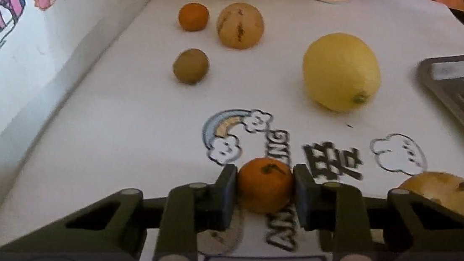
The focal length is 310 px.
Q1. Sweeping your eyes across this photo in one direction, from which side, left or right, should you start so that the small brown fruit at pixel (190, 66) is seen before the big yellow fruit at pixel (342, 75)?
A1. left

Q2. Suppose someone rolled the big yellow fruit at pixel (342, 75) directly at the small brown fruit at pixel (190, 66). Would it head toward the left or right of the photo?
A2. left

